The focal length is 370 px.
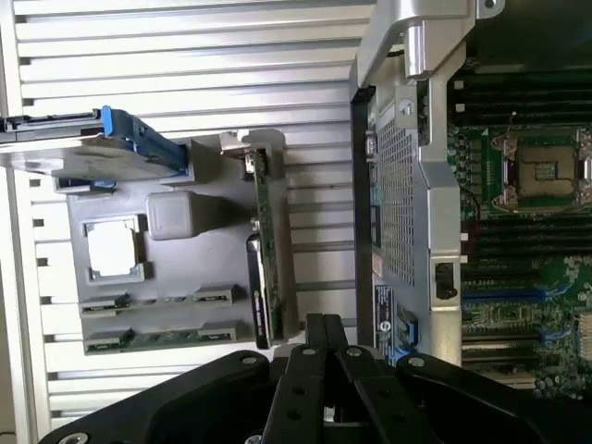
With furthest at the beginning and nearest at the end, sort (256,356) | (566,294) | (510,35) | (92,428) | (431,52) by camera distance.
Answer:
(566,294) > (510,35) > (431,52) > (256,356) > (92,428)

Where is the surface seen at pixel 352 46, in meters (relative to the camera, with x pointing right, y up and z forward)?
(0.058, 0.180, 0.362)

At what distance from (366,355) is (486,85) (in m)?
0.328

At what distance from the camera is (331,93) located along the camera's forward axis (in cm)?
36.4

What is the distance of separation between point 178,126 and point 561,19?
1.060 ft

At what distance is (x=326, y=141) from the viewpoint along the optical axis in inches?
14.41

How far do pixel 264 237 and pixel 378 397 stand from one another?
0.212 meters

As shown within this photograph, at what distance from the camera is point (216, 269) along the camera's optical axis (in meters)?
0.359

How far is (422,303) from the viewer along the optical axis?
21.0cm

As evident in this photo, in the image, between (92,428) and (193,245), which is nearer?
(92,428)

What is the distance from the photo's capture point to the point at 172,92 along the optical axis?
366 millimetres

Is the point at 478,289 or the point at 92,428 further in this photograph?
the point at 478,289

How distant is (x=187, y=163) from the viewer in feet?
1.050

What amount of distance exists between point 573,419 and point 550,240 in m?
0.328

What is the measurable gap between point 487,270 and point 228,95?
0.307 metres

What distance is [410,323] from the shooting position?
22.3 centimetres

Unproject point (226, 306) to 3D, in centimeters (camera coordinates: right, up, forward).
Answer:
(-6.8, -7.9, 36.0)

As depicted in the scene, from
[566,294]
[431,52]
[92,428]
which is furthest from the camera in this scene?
[566,294]

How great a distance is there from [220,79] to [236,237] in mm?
160

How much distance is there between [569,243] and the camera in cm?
34.5

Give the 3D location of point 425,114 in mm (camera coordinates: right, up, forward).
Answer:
(76, 65, 210)

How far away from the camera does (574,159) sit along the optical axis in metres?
0.340

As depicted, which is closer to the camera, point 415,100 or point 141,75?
point 415,100
